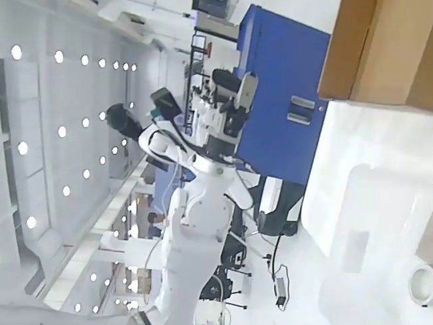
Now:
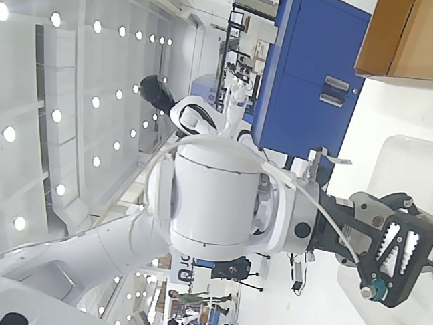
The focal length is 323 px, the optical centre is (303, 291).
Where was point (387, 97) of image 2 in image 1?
[352, 118]
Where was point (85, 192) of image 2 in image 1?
[57, 223]
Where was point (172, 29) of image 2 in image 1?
[136, 55]
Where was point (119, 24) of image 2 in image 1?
[82, 53]
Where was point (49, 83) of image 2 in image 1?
[12, 116]
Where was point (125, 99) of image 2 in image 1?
[93, 127]
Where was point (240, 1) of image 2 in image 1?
[202, 25]
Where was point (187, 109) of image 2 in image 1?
[156, 135]
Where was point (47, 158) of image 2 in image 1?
[15, 191]
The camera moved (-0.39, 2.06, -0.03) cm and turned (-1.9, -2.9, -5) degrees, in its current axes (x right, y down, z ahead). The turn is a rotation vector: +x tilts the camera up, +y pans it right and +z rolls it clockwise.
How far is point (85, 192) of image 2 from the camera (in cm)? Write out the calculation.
In image 1: (57, 223)
Lens distortion: too large to triangulate
Depth by eye ≈ 512.3 cm
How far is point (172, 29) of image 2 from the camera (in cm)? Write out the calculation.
In image 1: (136, 55)
Lens distortion: too large to triangulate
Depth by eye ≈ 560.7 cm
